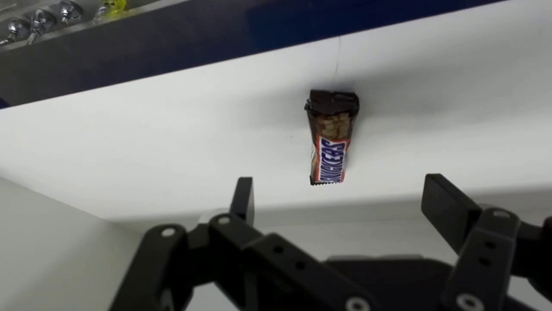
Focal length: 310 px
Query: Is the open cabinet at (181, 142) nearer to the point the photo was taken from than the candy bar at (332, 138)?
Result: No
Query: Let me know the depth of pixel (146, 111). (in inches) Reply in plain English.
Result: The distance between the lens and pixel (146, 111) is 9.1 inches.
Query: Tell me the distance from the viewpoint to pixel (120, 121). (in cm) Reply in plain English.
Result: The estimated depth of pixel (120, 121) from the camera is 24.2 centimeters.
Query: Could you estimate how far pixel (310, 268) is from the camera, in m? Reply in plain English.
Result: In this image, the depth of pixel (310, 268) is roughly 0.081 meters.
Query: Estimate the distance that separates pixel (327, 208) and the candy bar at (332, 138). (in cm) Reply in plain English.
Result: Measured in 3D, the distance from pixel (327, 208) to the candy bar at (332, 138) is 19.0 centimeters.
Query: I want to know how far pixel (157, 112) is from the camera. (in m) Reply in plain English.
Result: From the lens, pixel (157, 112) is about 0.231 meters away.
